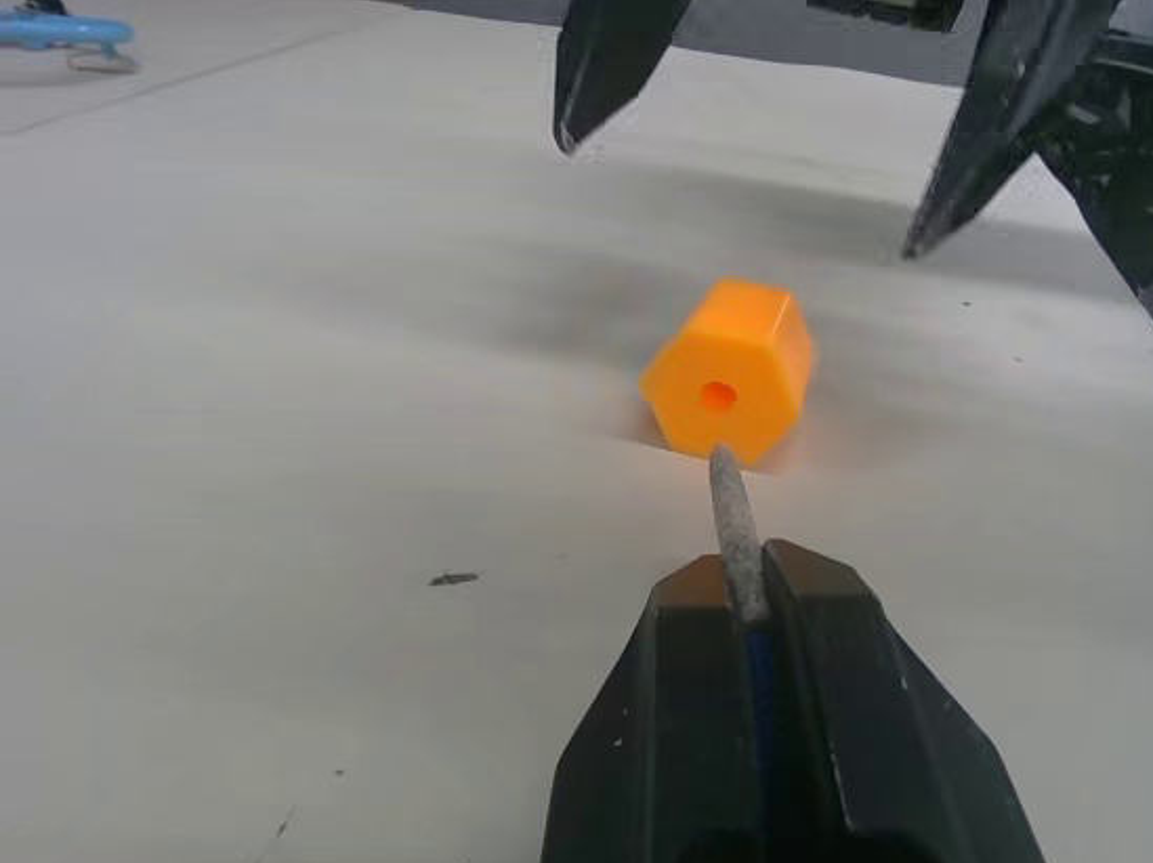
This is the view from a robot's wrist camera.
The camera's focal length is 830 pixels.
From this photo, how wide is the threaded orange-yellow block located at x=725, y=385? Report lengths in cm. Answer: 3.9
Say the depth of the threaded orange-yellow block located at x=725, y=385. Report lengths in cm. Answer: 16.7
